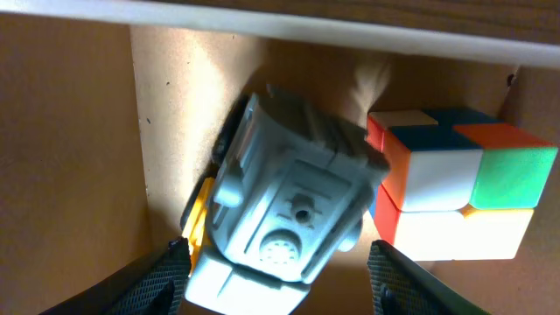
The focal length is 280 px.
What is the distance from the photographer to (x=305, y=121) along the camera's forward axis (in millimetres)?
94

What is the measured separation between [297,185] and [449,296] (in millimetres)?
44

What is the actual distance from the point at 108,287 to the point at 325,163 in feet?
0.202

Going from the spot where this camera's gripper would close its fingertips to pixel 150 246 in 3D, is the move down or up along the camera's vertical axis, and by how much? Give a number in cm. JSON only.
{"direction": "down", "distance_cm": 2.1}

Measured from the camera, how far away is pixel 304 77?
13.6 centimetres

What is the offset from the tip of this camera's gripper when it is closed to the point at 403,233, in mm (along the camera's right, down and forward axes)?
(49, -5, 14)

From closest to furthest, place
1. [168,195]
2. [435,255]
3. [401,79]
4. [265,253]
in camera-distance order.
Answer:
[265,253], [435,255], [401,79], [168,195]

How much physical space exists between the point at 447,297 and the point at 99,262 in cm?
12.7

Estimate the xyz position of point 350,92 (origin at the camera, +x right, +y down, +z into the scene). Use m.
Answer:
(0.036, -0.031, 0.138)

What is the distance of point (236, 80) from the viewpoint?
0.452 feet

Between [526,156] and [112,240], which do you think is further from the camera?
[112,240]

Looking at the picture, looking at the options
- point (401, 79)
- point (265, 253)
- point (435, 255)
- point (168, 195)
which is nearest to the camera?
point (265, 253)

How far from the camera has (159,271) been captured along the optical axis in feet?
0.251

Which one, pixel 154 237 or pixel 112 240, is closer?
pixel 112 240

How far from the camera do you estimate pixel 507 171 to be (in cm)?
9.7

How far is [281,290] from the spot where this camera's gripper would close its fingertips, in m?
0.011

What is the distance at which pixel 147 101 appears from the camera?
143mm

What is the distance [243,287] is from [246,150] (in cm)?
4.8

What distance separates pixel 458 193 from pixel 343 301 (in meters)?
0.127

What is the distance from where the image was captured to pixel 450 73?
13.3cm

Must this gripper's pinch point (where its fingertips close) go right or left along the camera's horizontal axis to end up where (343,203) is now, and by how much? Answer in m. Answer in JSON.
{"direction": "right", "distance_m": 0.020}

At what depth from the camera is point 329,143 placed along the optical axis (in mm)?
82

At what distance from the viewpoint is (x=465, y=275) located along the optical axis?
161mm

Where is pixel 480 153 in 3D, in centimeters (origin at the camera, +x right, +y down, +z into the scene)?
(6.9, -0.1, 9.6)

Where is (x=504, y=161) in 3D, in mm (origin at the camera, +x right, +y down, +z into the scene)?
(78, 2, 96)
